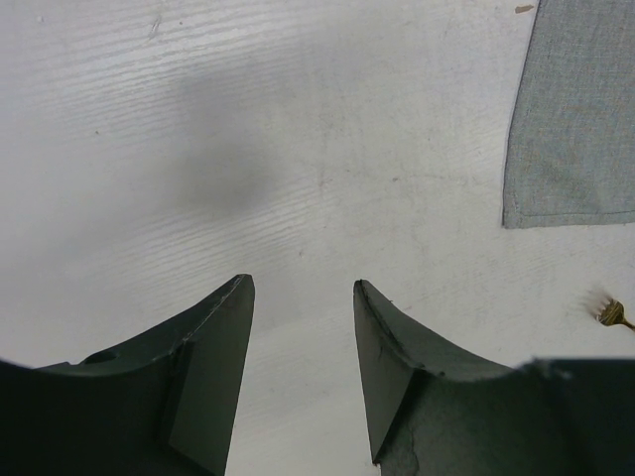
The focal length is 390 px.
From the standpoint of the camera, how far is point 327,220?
9.49 inches

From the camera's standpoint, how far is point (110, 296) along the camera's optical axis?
0.723 feet

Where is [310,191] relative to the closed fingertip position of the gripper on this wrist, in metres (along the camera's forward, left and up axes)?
(0.082, -0.002, 0.047)

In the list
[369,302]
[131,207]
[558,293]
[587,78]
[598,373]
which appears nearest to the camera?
[598,373]

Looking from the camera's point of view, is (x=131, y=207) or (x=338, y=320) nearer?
(x=131, y=207)

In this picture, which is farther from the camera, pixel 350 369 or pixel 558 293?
pixel 558 293

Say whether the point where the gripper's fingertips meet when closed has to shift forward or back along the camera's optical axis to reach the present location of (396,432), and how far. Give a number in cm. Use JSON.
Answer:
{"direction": "back", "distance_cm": 7.6}

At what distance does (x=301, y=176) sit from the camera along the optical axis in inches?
8.92

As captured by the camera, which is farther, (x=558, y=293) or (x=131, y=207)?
(x=558, y=293)

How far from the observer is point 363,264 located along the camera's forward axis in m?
0.259

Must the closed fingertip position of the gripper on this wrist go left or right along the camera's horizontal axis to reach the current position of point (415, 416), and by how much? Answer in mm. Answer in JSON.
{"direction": "right", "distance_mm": 20}

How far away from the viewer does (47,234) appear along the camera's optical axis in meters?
0.200

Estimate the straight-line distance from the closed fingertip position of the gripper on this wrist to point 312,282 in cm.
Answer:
10.4

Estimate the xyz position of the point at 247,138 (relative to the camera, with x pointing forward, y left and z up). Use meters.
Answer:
(0.211, 0.037, 0.056)

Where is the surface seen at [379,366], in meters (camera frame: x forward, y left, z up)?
(0.092, -0.015, -0.029)

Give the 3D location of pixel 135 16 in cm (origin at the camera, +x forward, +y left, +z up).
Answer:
(17.9, 8.4, 10.5)

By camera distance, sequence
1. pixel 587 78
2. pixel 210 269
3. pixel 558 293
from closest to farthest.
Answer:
pixel 210 269
pixel 587 78
pixel 558 293

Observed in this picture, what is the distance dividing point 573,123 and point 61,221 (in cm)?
32.5

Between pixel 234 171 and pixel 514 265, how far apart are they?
22.0cm

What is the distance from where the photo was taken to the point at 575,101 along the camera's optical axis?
0.855 ft

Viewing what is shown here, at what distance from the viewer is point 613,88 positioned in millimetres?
265

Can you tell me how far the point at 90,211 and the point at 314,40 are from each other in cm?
14.7

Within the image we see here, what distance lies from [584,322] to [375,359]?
1.102 feet

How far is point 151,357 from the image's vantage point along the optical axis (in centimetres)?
7.4

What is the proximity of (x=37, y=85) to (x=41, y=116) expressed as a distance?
0.014 meters

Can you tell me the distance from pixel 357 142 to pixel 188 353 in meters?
0.177

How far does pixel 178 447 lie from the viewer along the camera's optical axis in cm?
7.5
